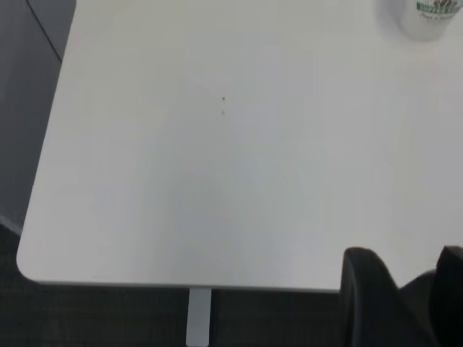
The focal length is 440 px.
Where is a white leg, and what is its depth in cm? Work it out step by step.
Location: (198, 321)
Edge pixels: (187, 317), (210, 318)
Apparent size = sqrt((210 - 187)^2 + (318 - 317)^2) = 23 px
Real size ≈ 6.3 cm
Distance from the camera = focal length * real size / apparent size = 440 * 6.3 / 23 = 120.5 cm
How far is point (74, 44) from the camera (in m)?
0.605
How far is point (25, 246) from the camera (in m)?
0.489
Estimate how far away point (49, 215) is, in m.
0.503
